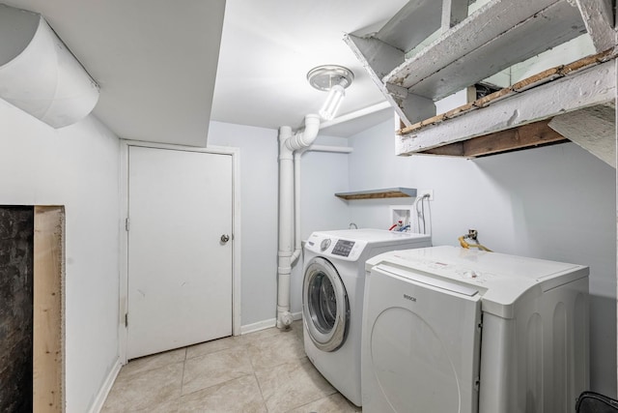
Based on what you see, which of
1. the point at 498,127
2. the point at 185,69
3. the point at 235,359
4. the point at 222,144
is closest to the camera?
the point at 498,127

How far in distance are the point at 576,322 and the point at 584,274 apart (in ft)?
0.67

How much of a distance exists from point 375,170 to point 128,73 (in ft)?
7.08

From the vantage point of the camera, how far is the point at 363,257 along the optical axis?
1.49m

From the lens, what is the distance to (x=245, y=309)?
2.53 m

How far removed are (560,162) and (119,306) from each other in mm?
3142

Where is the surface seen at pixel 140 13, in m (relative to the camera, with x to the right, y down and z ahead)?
(-0.48, -0.55, 0.71)

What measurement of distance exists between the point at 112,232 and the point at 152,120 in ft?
3.04

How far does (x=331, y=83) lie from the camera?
165 cm

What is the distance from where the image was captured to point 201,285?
232cm

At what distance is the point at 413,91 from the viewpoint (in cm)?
122

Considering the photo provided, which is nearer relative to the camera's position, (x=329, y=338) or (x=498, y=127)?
(x=498, y=127)

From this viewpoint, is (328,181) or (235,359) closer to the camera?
(235,359)

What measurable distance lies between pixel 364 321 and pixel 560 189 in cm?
122

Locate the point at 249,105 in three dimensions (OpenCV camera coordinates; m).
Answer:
(-0.50, -0.85, 2.08)

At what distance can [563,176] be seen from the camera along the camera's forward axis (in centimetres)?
125

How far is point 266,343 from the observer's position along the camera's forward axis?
2307 mm

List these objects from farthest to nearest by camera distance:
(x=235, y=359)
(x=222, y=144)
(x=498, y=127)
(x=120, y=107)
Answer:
(x=222, y=144)
(x=235, y=359)
(x=120, y=107)
(x=498, y=127)

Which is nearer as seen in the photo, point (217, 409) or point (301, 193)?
point (217, 409)

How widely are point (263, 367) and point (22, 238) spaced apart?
171 centimetres

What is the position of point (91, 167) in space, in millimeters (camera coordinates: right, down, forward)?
(-1309, -232, 1481)

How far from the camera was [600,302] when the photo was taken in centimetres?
113

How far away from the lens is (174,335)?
222cm
